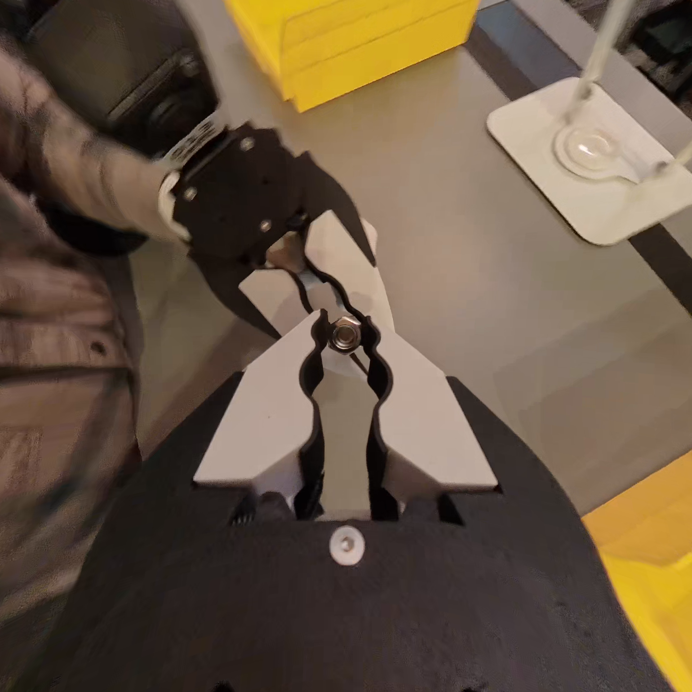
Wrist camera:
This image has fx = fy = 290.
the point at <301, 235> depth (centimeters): 17.5
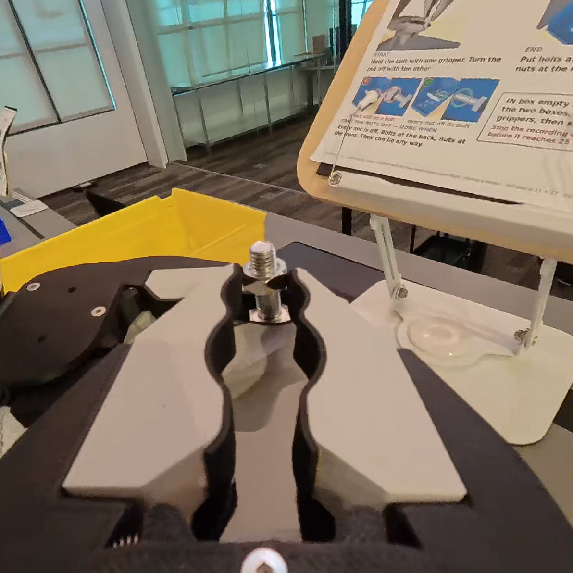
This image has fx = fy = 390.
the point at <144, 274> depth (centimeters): 18.0
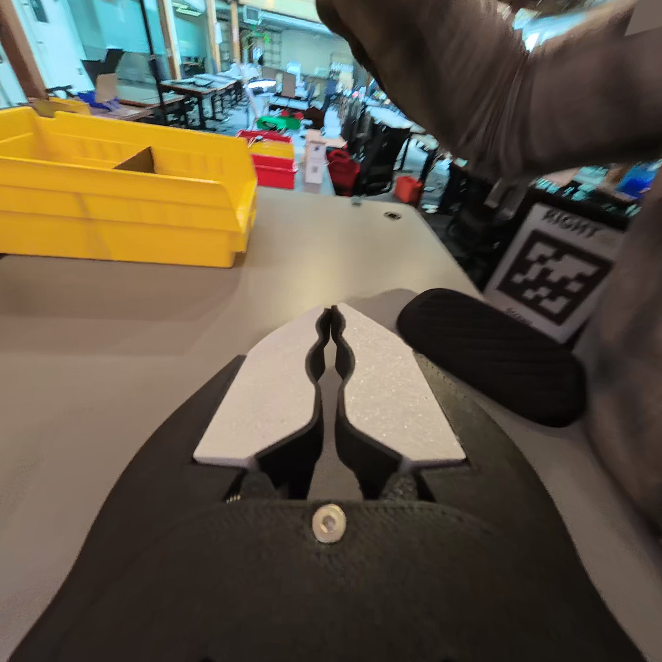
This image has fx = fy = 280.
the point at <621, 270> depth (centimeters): 24.7
